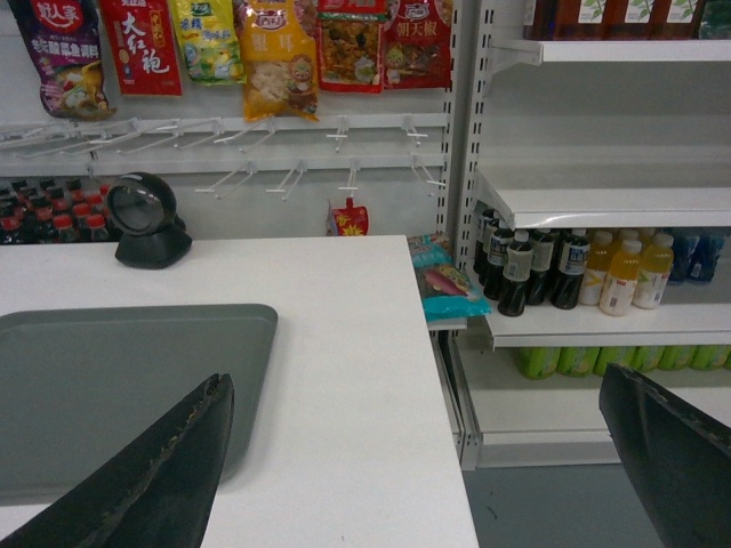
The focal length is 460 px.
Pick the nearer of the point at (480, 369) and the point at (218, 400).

The point at (218, 400).

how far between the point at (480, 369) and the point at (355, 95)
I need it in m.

Approx. 0.806 m.

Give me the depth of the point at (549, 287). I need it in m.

Approx. 1.122 m.

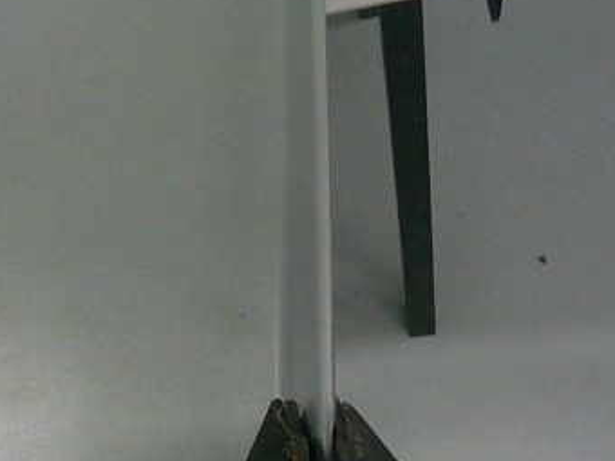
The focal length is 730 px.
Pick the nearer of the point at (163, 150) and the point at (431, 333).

The point at (163, 150).

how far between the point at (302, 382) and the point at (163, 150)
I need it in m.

Approx. 0.052 m.

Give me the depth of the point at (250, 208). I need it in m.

Approx. 0.122 m.

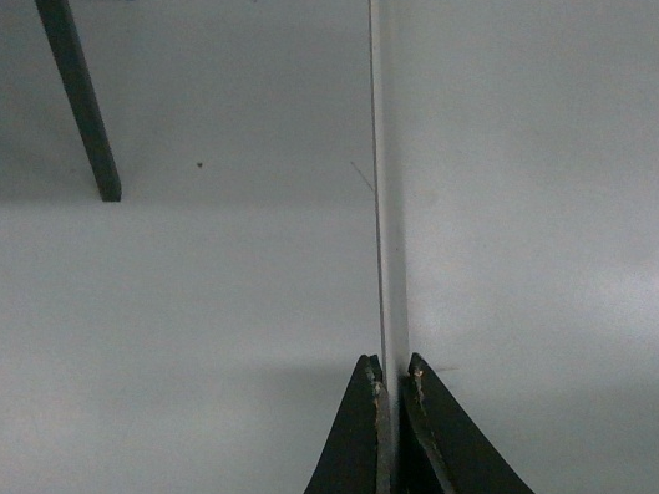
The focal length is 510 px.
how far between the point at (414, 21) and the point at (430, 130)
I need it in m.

Approx. 0.031 m.

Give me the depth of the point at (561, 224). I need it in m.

Approx. 0.120 m.

